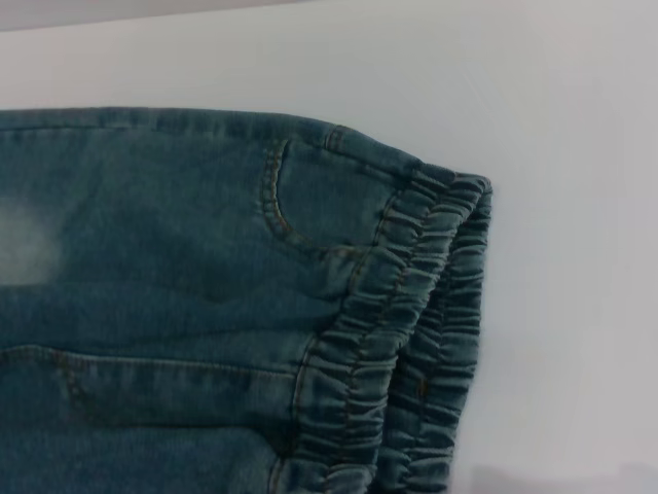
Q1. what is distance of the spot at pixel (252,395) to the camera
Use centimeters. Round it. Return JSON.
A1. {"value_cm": 30}

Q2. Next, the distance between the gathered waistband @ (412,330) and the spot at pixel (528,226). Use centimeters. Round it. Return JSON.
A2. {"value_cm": 9}

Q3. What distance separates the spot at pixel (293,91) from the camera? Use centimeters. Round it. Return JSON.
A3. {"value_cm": 41}

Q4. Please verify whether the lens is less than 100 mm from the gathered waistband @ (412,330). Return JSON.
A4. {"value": false}

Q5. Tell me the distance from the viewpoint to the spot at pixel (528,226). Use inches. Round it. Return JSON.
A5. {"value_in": 13}

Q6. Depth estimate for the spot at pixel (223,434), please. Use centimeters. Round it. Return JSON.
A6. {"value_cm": 29}

